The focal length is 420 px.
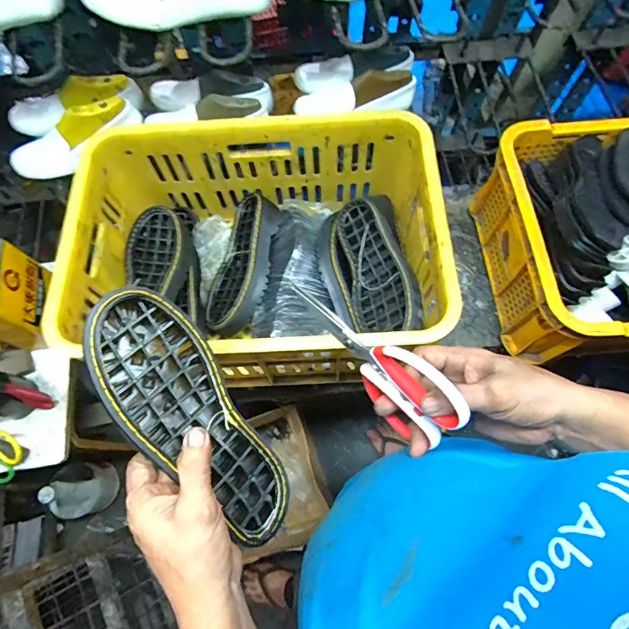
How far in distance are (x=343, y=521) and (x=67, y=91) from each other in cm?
92.4

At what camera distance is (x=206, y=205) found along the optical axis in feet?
2.56

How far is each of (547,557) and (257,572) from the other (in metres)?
1.17

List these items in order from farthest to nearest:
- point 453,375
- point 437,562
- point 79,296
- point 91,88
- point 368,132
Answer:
point 91,88 > point 368,132 > point 79,296 > point 453,375 > point 437,562

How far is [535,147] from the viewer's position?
690mm

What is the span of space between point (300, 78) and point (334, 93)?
0.09m

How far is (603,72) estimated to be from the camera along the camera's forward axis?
99.6 cm

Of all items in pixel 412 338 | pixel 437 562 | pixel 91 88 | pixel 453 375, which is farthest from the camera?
pixel 91 88

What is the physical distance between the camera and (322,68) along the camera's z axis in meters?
0.89

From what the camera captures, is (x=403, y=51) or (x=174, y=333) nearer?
(x=174, y=333)

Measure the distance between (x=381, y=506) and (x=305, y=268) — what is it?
1.356 ft

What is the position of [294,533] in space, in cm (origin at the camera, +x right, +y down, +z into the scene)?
(-5.7, 62.6, 119.2)

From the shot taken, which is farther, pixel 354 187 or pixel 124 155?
pixel 354 187

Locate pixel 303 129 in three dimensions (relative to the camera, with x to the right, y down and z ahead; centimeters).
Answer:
(-1.6, -28.4, 63.9)

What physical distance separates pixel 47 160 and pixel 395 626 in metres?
0.94

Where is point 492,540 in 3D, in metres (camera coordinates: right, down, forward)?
(0.111, 0.141, 0.259)

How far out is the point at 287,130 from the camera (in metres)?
0.64

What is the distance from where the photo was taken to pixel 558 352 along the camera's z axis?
24.74 inches

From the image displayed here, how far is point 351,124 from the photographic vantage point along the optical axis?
62.8cm

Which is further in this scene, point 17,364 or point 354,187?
point 17,364

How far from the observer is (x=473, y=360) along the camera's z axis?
38.0 cm

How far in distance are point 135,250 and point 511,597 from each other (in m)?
0.66

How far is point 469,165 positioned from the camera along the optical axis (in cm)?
132.3
